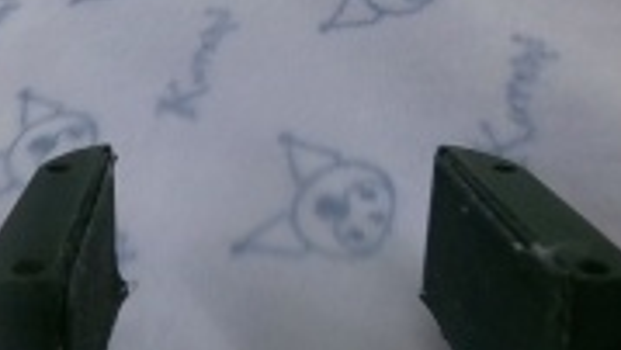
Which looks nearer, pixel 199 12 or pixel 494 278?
pixel 494 278

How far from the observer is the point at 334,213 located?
0.459 feet

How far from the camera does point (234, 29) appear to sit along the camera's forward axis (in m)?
0.171

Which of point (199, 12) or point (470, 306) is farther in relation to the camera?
point (199, 12)

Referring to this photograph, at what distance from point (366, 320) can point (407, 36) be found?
0.067 meters

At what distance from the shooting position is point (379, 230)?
0.442 ft

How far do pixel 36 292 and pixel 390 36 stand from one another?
0.113 metres

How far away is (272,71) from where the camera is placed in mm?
166

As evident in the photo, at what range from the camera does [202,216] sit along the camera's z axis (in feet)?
0.481

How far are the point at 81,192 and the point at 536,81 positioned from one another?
91 millimetres

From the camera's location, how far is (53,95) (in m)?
0.169

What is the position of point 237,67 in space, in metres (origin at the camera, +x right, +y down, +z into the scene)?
(-0.017, -0.024, 0.167)

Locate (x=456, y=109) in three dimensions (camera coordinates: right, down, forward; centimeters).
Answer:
(2.7, -1.3, 14.9)

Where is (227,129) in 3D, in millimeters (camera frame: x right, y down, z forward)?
(-18, -10, 161)

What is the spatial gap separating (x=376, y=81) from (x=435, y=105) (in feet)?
0.048

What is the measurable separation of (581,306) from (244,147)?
0.093 meters

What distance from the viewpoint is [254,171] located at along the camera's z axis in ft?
0.497

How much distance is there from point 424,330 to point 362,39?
7.0cm

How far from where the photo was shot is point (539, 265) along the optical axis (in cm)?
7.8

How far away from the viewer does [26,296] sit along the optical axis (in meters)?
0.068
